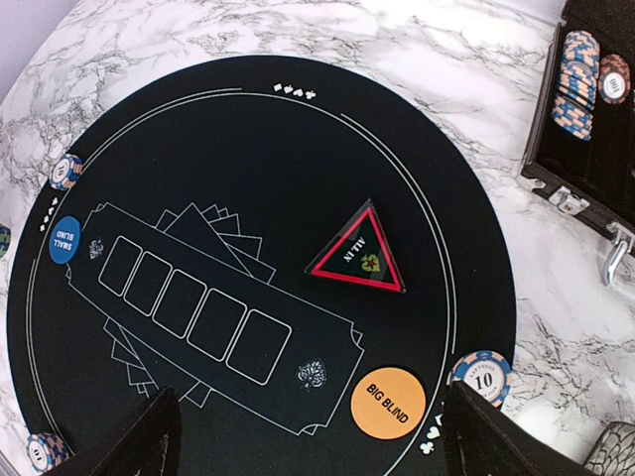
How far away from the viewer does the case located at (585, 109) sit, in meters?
0.211 m, roughly.

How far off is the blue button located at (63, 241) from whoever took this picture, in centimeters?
Looks like 27.8 cm.

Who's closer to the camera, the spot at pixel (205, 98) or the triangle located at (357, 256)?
The closer one is the triangle located at (357, 256).

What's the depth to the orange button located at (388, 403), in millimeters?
About 200 mm.

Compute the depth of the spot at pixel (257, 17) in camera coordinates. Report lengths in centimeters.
Looks like 33.3 cm.

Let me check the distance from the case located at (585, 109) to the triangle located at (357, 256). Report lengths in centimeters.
~23.6 cm

